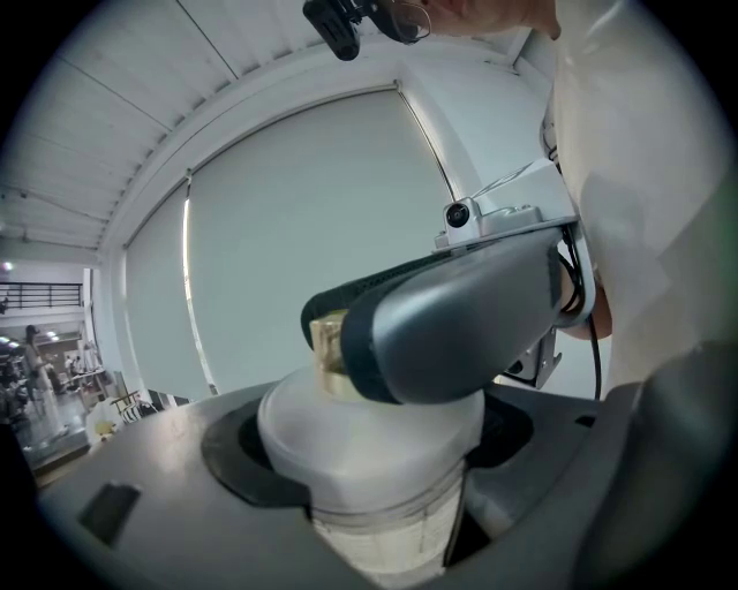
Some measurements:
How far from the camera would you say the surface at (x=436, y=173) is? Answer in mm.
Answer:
869
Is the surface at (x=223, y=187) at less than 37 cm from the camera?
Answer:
no
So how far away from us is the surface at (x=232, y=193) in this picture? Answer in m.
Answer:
0.853
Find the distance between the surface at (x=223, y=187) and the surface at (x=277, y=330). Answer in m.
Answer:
1.050
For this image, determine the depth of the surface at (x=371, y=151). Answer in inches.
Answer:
34.0
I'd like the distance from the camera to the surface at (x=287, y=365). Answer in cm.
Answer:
82.3
